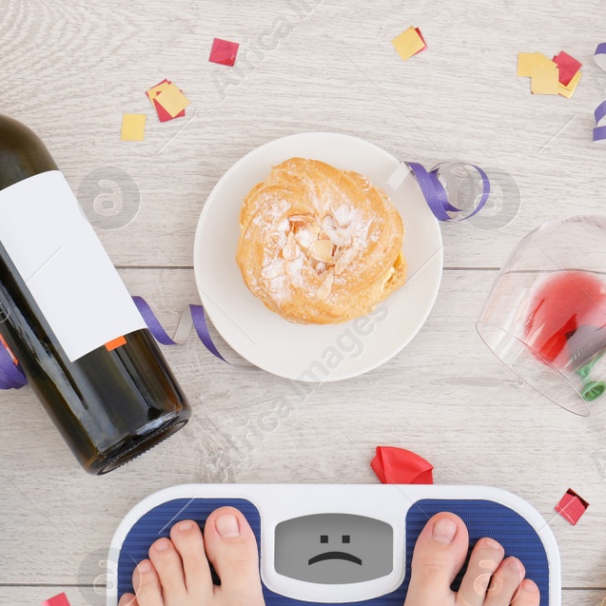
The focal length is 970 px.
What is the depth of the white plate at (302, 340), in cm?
87.0
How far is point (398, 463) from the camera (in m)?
0.898
